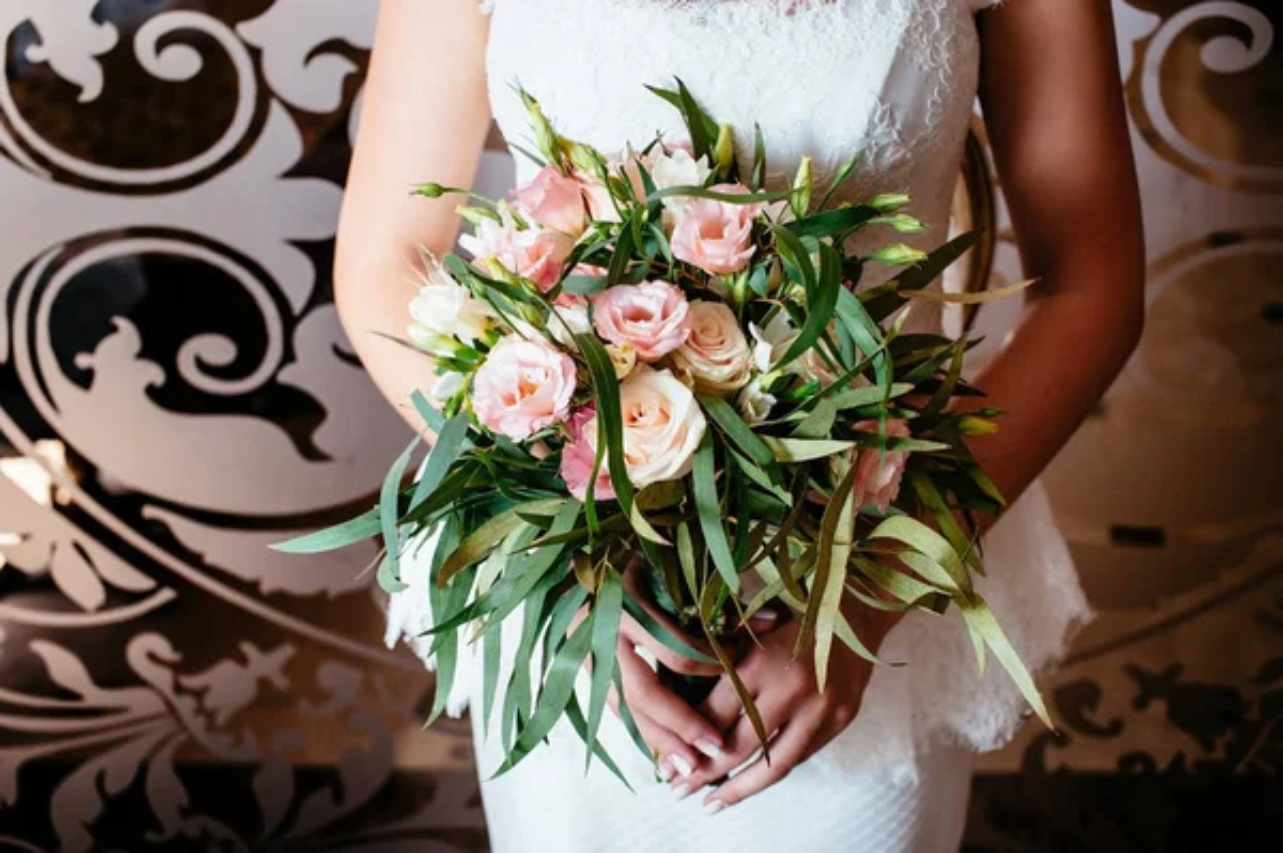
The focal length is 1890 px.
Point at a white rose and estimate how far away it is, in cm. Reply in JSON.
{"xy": [657, 426], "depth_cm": 97.5}
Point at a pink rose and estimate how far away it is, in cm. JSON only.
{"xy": [520, 249], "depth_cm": 102.3}
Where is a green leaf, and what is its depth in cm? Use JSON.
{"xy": [830, 576], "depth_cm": 101.1}
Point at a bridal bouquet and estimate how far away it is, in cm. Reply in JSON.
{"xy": [681, 424], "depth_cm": 97.4}
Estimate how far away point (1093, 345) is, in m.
1.326
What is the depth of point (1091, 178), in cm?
131.3
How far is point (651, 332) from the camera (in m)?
0.970
